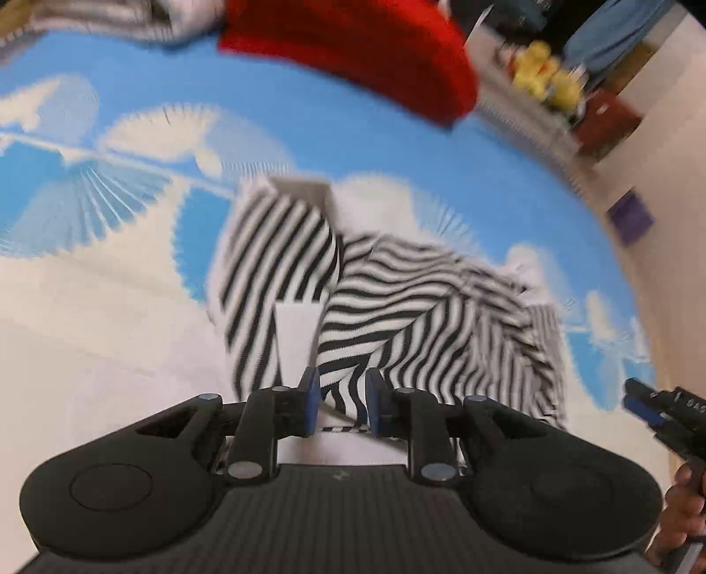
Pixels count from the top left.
Pixel (95, 228) lies at roughly 238 mm from the camera.
When pixel (144, 284) and pixel (94, 111) are compared by distance to the camera, the closer is pixel (144, 284).
Between pixel (227, 161) and pixel (94, 111), the distance is 231 mm.
Relative to the camera, pixel (399, 217) sits at a depth of 420 mm.
Pixel (291, 457) is at a depth of 219 mm.
In this image, the depth of pixel (227, 161) is roughly 347 mm.
Going straight from pixel (489, 405) to pixel (399, 217) covers 359 mm.
